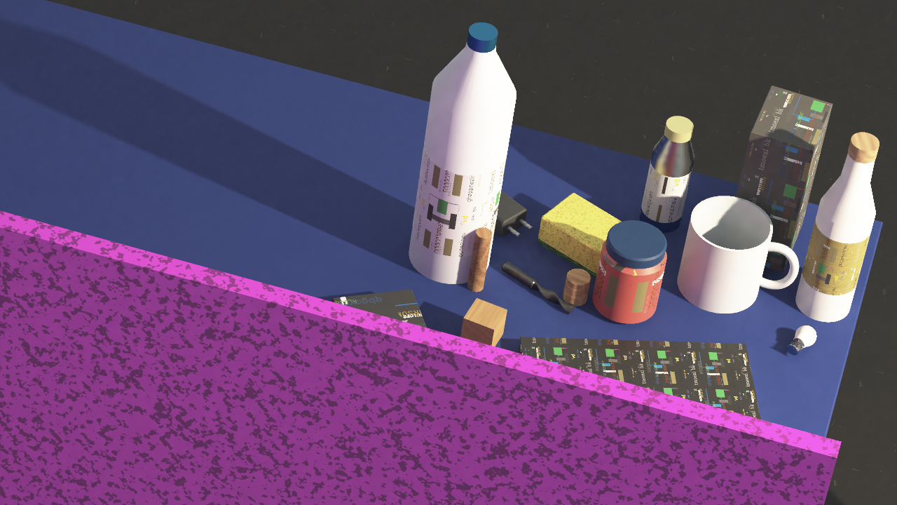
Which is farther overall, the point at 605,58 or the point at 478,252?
the point at 605,58

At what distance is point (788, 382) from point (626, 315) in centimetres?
18.6

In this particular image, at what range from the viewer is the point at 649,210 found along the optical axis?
11.368ft

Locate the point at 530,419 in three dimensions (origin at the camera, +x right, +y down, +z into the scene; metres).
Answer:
(0.069, 0.140, 2.657)

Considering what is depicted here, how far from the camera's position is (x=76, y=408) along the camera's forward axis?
9.186ft

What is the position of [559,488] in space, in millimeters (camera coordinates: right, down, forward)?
(95, 202, 2700)

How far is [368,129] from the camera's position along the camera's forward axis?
3.554 m

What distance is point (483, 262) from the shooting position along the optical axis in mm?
3346

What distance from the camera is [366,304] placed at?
10.827 ft

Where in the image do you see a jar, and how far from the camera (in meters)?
[630,272], 3.308 meters

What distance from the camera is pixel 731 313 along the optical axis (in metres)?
3.395

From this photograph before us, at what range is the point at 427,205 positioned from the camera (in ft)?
10.906

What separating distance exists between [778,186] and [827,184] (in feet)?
4.210

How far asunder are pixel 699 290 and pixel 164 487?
777mm

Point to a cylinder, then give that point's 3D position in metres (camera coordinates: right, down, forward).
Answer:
[577, 287], at (0.137, 0.037, 3.356)

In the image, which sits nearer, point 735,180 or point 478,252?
point 478,252

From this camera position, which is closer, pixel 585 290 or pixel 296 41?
pixel 585 290

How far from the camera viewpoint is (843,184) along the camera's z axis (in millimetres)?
3297

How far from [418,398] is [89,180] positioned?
0.868 metres
